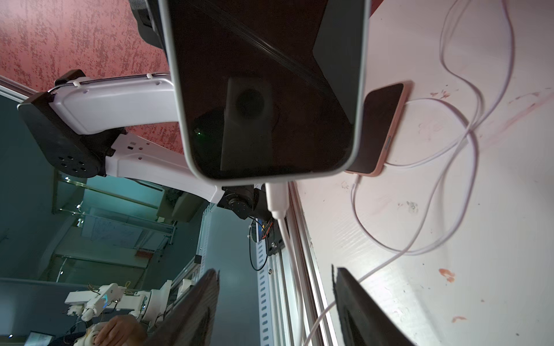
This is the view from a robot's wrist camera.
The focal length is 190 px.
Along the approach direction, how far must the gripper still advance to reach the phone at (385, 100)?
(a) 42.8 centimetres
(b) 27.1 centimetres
b
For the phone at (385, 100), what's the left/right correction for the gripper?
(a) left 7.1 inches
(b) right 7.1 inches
b
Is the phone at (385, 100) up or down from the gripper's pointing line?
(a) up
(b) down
a
